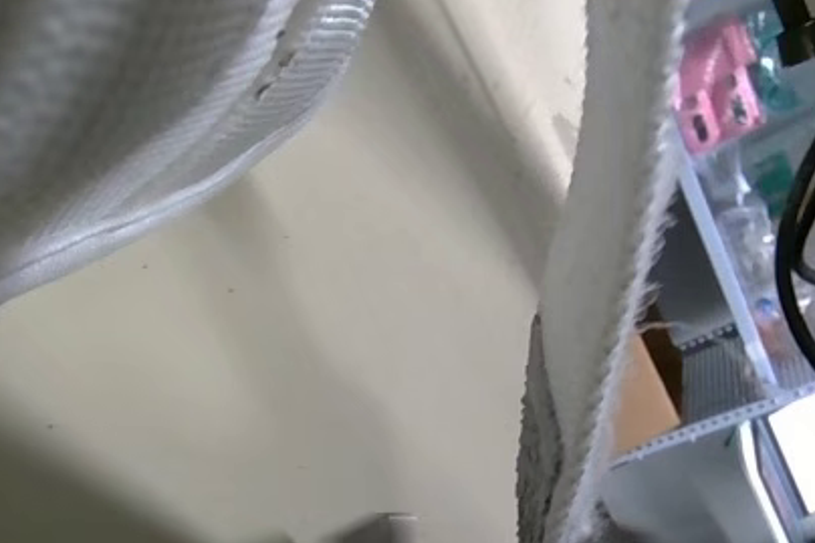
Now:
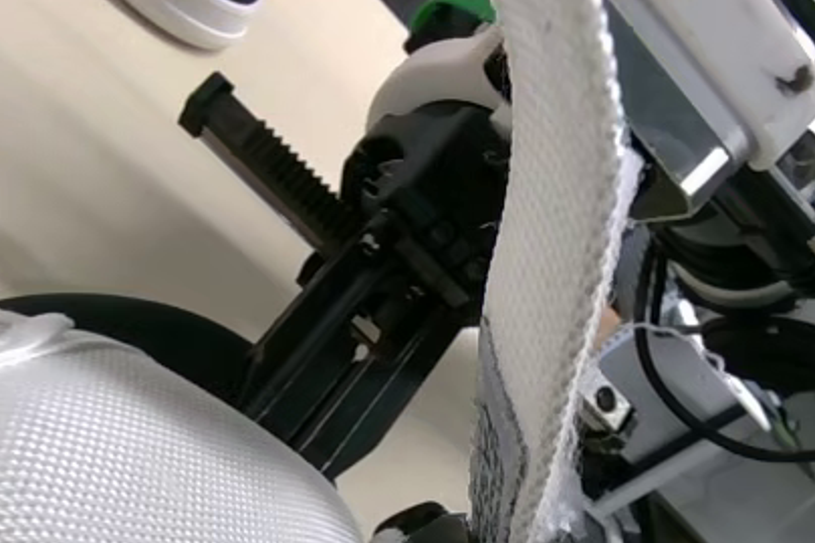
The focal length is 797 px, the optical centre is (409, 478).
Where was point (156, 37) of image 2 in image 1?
out of view
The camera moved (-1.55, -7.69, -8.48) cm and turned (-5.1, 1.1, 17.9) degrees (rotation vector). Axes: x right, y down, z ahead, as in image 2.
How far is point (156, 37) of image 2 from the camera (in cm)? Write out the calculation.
Same point in image 1: out of view, so can't triangulate
Depth: about 29.7 cm
